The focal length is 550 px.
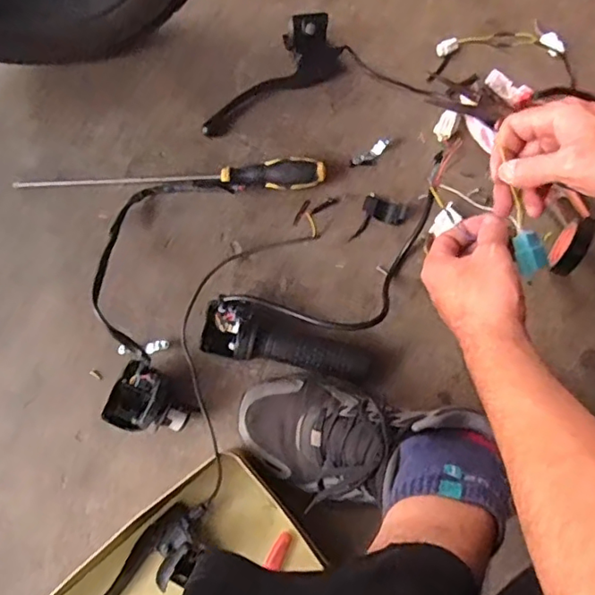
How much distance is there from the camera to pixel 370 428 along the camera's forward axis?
44.9 cm

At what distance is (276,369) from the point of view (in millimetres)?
569

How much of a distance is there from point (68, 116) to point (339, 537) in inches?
21.41

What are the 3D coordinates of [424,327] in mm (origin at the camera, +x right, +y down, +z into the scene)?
(132, 31, 576)

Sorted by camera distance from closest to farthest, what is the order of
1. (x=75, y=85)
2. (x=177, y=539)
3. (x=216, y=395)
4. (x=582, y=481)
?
(x=582, y=481)
(x=177, y=539)
(x=216, y=395)
(x=75, y=85)

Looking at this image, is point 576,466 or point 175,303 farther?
point 175,303

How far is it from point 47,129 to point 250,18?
0.28 m

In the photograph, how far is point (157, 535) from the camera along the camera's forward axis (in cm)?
51.3

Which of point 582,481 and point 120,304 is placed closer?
point 582,481

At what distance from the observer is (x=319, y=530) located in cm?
52.9

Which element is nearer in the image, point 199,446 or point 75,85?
point 199,446

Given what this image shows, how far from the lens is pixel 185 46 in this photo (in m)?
0.66

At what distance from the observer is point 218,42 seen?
663mm

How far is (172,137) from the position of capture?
0.63m

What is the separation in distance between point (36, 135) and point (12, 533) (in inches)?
16.89

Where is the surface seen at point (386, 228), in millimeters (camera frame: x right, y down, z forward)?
(96, -75, 603)

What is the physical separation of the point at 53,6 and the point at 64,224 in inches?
8.79

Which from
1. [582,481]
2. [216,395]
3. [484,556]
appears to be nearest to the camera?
[582,481]

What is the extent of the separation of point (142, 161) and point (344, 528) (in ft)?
1.46

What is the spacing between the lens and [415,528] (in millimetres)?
351

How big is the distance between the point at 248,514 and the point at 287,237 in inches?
11.21

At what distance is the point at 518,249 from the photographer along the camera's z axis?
1.471 ft

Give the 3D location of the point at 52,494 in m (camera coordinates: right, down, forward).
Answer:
(-0.244, 0.196, 0.551)
